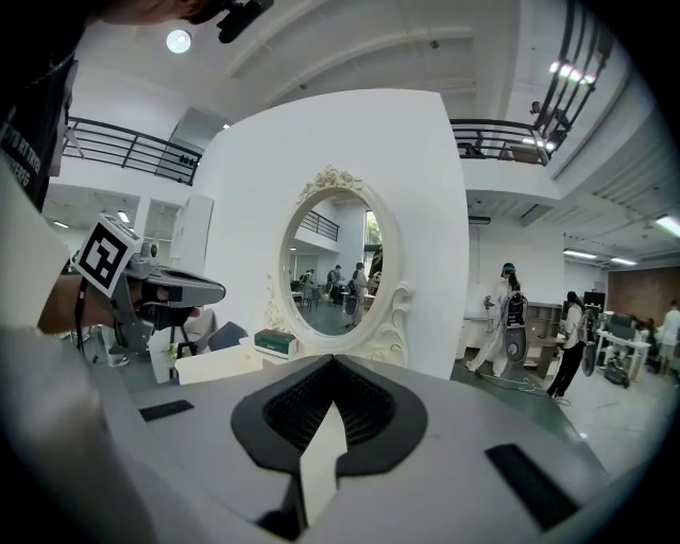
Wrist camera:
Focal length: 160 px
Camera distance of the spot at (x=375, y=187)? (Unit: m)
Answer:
Roughly 0.50 metres.
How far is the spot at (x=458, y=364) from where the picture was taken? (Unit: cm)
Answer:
Roughly 202 centimetres.
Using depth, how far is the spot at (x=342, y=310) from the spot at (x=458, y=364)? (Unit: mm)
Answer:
Roughly 2745 millimetres.
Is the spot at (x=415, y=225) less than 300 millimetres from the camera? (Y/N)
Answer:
N.
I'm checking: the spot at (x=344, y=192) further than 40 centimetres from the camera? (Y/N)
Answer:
Y.
